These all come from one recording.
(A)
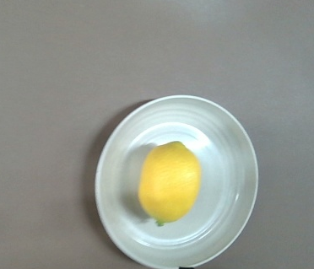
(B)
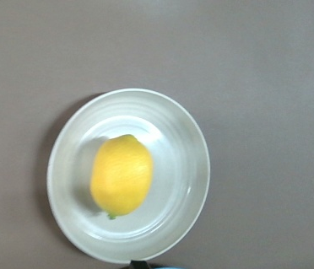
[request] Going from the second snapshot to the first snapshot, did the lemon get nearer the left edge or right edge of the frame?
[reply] right edge
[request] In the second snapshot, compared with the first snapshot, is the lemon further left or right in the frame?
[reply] left
